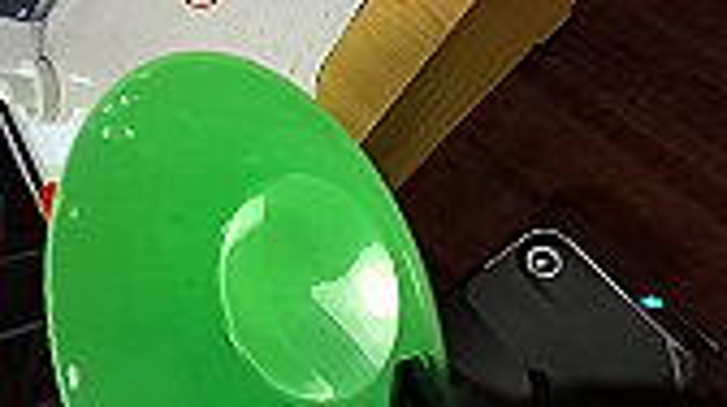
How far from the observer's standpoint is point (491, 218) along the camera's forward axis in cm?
101.9

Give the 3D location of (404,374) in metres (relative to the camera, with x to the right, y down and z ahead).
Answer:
(0.011, 0.046, 0.105)

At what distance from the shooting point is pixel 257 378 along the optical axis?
0.643 feet

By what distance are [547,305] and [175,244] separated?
2.160 ft

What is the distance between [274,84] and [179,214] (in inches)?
4.16

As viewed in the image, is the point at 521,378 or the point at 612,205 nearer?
the point at 521,378

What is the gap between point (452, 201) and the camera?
3.525 feet

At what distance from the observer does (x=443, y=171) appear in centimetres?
107.5

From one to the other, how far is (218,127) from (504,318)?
70.1cm

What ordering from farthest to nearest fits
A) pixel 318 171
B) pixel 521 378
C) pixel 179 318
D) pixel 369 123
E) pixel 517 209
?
1. pixel 517 209
2. pixel 521 378
3. pixel 369 123
4. pixel 179 318
5. pixel 318 171

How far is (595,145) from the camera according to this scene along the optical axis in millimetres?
856

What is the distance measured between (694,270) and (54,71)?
3.959ft

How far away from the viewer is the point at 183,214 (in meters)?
0.20

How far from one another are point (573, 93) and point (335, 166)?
88.3 cm

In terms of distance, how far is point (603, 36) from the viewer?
0.82m

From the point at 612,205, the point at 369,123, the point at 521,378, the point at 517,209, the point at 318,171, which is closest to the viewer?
the point at 318,171

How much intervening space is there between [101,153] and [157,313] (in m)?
0.08

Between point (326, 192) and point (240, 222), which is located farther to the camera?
point (240, 222)

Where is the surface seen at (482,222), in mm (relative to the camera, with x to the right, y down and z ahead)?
(316, 52, 1036)

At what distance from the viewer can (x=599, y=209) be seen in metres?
0.87

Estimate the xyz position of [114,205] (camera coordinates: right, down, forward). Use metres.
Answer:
(-0.120, 0.001, 0.190)

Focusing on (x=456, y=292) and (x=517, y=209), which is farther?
(x=517, y=209)

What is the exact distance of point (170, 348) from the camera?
194 mm
